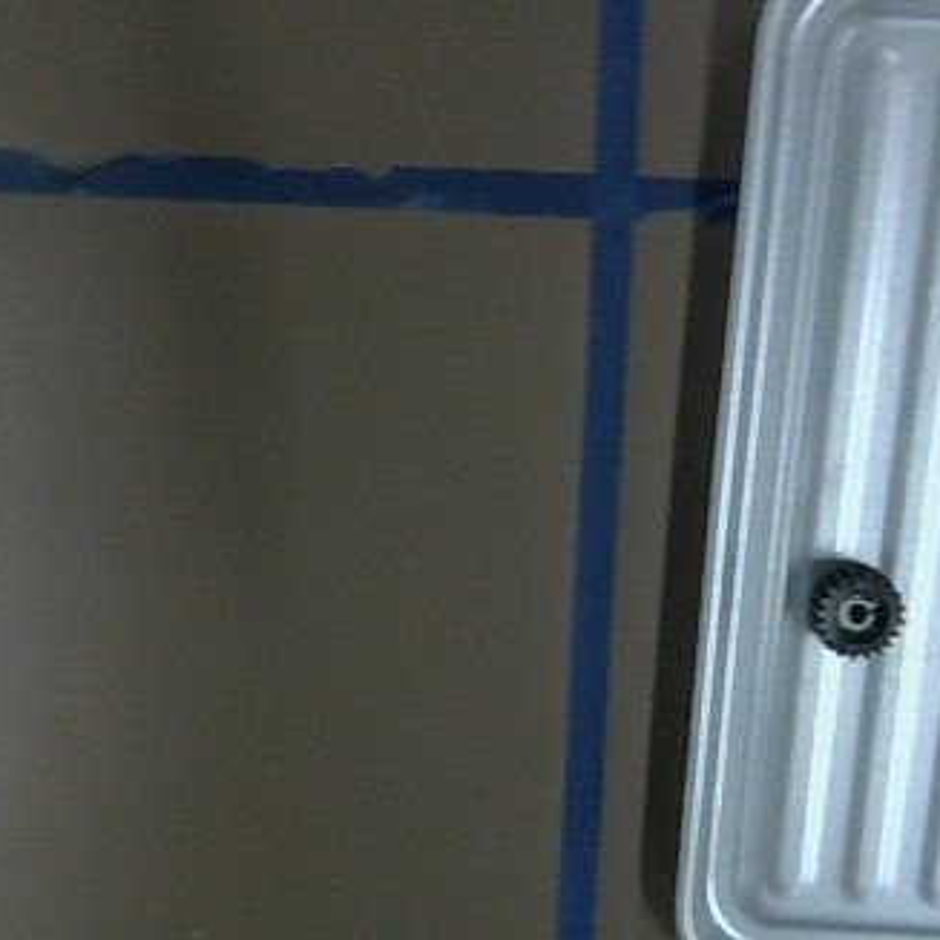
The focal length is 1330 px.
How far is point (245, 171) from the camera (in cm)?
30.5
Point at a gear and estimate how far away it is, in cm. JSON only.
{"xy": [855, 605], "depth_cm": 31.9}
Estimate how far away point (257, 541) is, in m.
0.325
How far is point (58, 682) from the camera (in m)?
0.334
